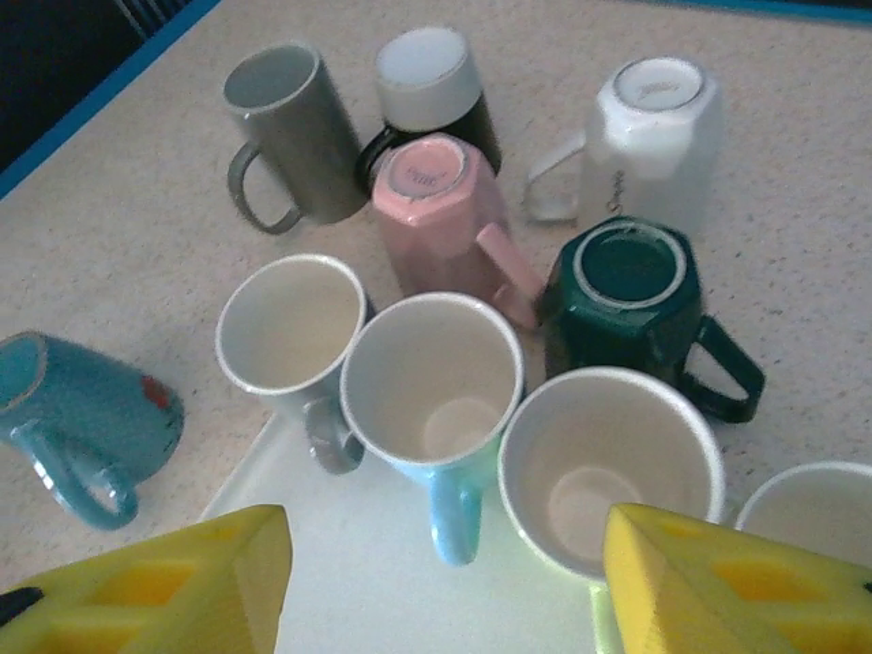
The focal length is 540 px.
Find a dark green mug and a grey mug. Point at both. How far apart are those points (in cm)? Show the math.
Dark green mug: pixel (621, 299), depth: about 22.7 cm
Grey mug: pixel (282, 101), depth: about 34.7 cm
Offset in the image plane: about 22.6 cm
Depth offset = 34.7 - 22.7 = 12.0 cm
Total distance = sqrt(offset in the image plane^2 + depth offset^2) = sqrt(22.6^2 + 12.0^2) = 25.6 cm
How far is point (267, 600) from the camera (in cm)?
8.3
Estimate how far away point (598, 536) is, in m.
0.283
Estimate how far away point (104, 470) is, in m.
0.326
